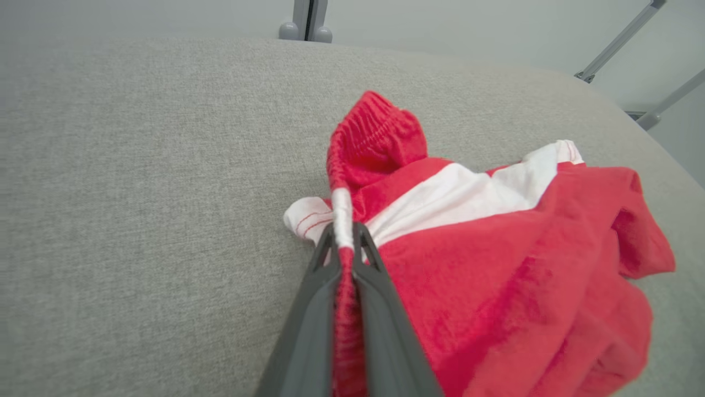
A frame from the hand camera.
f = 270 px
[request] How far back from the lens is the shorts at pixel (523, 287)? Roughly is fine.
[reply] 5 inches
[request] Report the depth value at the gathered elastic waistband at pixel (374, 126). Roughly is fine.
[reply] 5 inches
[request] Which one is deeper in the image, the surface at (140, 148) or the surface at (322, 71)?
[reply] The surface at (322, 71)
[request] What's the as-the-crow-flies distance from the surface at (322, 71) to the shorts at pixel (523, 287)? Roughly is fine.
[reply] 9 inches
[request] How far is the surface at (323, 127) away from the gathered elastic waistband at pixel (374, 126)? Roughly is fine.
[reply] 3 inches
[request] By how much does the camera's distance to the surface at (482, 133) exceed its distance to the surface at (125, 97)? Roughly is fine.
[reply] 3 inches
